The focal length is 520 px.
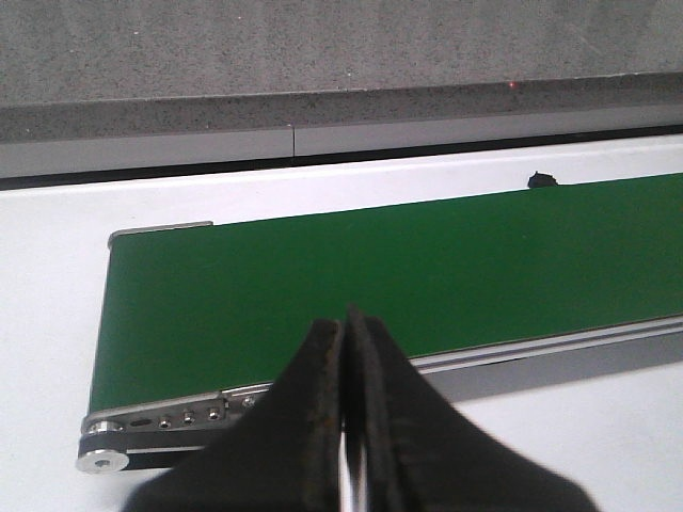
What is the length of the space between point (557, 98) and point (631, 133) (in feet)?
0.46

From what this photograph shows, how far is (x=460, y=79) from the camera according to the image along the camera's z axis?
562 millimetres

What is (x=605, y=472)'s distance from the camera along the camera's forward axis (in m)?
0.36

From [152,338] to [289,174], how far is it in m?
0.28

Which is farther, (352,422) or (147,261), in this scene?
(147,261)

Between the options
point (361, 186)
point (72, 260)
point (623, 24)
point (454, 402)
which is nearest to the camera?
point (454, 402)

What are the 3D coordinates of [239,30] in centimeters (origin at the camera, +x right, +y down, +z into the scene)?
(-12.1, -23.8, 62.1)

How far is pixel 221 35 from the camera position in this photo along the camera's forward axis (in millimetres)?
609

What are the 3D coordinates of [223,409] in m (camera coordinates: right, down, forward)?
(-0.072, 0.107, 0.319)

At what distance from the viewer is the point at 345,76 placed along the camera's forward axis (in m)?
0.56

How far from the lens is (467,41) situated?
2.063 ft

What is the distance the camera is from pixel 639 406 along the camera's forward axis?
1.300ft

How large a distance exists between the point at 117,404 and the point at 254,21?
488 millimetres

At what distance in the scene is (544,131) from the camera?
648mm

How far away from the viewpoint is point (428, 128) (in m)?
0.60

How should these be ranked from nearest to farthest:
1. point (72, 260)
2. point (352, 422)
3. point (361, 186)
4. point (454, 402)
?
point (352, 422)
point (454, 402)
point (72, 260)
point (361, 186)

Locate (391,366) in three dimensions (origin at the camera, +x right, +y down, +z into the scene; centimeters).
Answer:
(0.8, 2.3, 8.8)

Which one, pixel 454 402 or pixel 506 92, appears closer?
pixel 454 402

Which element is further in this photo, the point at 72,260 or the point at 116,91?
the point at 116,91

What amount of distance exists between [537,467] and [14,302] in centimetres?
48.3

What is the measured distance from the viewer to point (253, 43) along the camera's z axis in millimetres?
600

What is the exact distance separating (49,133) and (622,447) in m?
0.56

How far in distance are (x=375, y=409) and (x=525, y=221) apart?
1.303 ft
